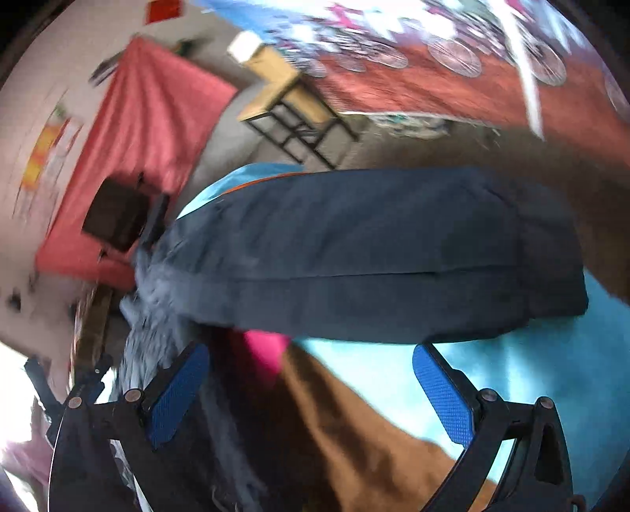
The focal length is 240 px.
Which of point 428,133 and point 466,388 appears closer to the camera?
point 466,388

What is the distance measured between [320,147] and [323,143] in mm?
27

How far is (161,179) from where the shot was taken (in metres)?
1.45

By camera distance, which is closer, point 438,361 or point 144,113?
point 438,361

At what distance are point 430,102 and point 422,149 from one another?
0.27m

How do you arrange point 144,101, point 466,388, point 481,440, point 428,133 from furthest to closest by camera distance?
point 144,101 → point 428,133 → point 466,388 → point 481,440

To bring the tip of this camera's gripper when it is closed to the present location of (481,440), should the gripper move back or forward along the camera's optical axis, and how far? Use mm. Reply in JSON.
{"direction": "back", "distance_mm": 88}

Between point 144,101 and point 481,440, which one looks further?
point 144,101

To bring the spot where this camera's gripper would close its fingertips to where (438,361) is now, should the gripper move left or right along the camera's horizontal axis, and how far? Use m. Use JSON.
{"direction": "right", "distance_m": 0.050}

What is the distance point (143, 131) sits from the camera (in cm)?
121.3

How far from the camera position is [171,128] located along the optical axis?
133.5 cm

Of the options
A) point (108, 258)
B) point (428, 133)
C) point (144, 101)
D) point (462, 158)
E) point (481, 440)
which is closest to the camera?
point (481, 440)

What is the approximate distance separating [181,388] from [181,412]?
0.01m

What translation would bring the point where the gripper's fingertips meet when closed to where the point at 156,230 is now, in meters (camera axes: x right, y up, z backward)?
(-0.895, 0.282, -1.045)

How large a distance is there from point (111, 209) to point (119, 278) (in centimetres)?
56.8

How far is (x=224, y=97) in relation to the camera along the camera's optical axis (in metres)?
1.44

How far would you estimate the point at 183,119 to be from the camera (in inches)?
53.39

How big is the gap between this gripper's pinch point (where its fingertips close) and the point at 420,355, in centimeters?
5.8

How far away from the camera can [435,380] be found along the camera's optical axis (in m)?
0.08

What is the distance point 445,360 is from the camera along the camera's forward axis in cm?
8.3

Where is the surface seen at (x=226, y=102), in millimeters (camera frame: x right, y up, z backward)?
(-672, 1347, -1466)

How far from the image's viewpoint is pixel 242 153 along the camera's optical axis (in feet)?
5.79

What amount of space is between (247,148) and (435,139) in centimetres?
157.0

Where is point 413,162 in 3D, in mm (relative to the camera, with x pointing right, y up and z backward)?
(342, 374, -707)

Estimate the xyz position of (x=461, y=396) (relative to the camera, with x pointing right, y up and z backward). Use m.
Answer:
(0.050, -0.041, -0.062)

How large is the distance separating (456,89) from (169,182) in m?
1.84

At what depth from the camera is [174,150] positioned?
1.43m
